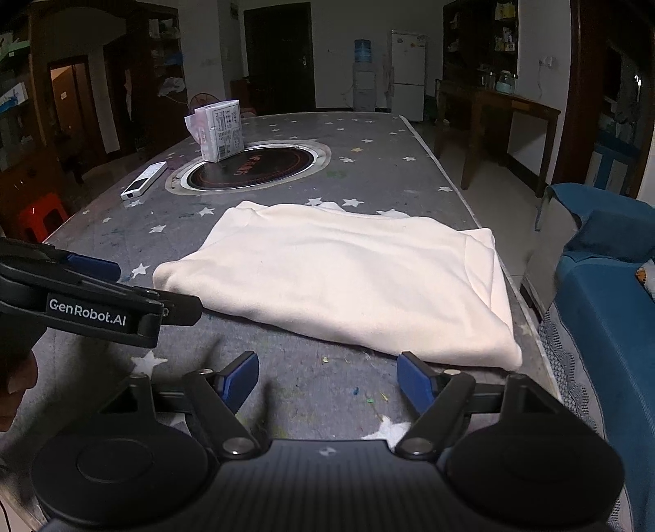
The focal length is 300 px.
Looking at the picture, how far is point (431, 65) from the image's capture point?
11.568ft

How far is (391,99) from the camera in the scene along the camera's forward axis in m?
3.776

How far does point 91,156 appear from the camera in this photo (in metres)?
3.225

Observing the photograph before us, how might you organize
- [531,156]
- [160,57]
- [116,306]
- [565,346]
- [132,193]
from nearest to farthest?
[116,306] → [132,193] → [565,346] → [531,156] → [160,57]

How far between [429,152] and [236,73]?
14.531 feet

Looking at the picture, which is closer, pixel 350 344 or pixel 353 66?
pixel 350 344

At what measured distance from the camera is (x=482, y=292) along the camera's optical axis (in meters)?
0.207

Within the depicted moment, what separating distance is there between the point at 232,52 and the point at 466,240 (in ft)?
15.616

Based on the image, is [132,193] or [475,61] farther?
[475,61]

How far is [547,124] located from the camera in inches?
64.85

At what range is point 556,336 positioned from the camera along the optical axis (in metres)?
0.805

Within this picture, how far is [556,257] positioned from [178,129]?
4.286 m

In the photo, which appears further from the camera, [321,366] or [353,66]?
[353,66]

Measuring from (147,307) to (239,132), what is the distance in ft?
1.913

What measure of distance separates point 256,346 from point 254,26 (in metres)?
5.240

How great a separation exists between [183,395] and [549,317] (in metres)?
1.134

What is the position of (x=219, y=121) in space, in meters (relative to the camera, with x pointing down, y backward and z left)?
(-0.322, -0.517, 0.213)

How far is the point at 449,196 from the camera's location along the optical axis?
0.380 meters

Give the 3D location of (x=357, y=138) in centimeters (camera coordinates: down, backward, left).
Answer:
(-32.5, -63.0, -6.9)

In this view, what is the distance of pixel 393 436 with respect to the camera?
15.0cm

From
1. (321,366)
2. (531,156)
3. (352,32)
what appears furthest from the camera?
(352,32)

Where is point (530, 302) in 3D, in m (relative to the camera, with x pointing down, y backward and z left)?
(0.082, -1.092, -0.871)

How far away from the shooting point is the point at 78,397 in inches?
6.26
